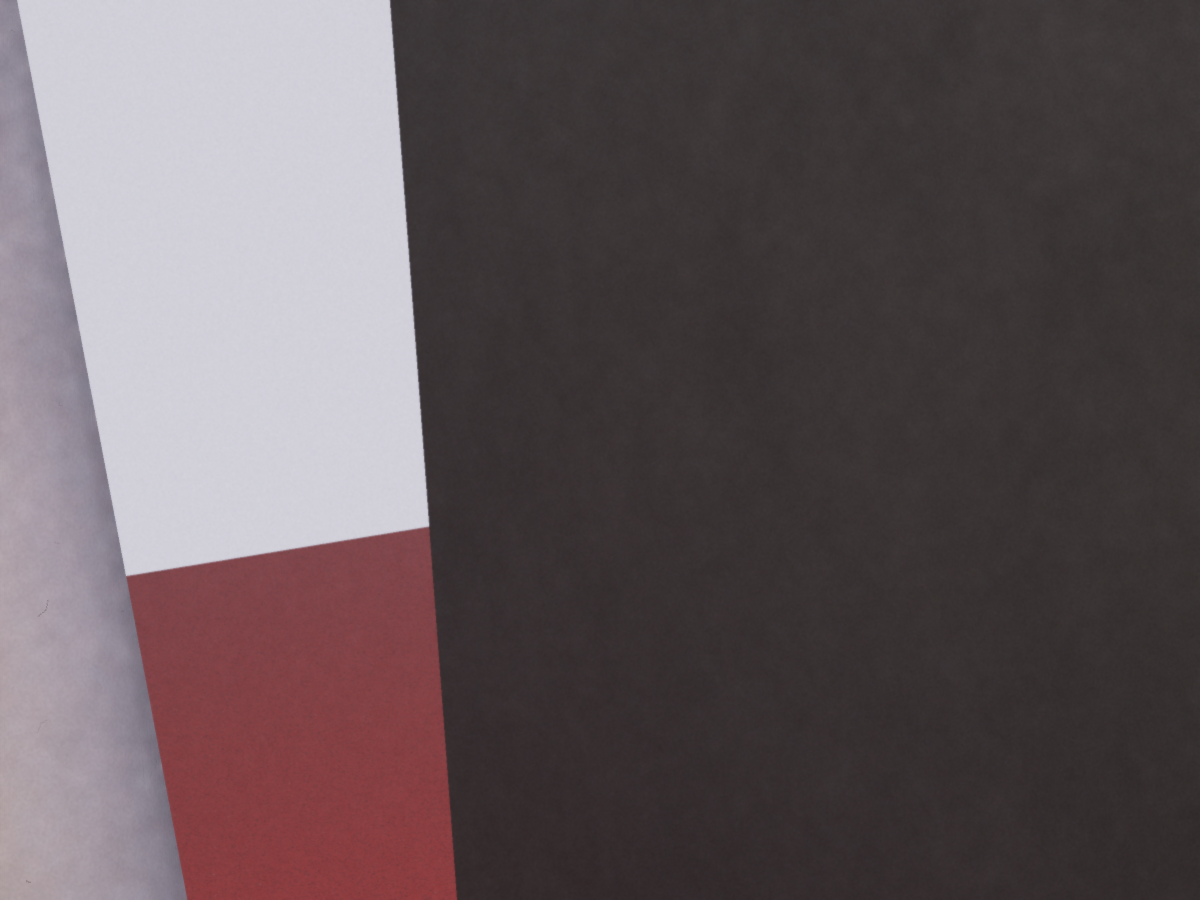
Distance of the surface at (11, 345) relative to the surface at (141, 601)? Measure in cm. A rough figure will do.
473
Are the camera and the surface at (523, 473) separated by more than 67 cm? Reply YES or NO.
YES
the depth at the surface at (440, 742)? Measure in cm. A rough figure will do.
406
